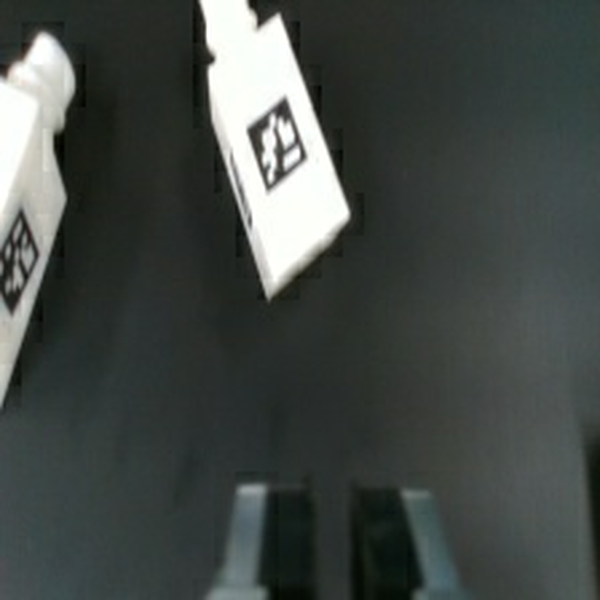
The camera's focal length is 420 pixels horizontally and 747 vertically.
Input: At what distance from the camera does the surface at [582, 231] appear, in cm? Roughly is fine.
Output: I'd estimate 21 cm.
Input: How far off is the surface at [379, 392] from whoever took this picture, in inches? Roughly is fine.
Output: Somewhere near 8 in.
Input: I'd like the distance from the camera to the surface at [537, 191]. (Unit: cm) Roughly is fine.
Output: Somewhere near 22 cm.
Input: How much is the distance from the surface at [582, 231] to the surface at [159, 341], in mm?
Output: Around 210 mm.
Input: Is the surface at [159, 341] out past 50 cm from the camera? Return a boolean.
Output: False
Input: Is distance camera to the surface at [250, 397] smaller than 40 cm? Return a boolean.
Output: True
